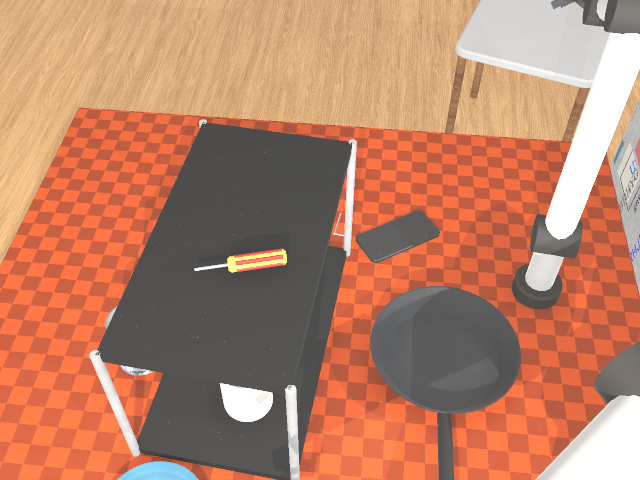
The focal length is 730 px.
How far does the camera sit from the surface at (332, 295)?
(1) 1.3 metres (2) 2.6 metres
1
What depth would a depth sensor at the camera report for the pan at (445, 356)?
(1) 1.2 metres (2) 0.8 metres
1
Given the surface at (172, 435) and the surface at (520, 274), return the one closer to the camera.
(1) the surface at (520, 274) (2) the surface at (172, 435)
2
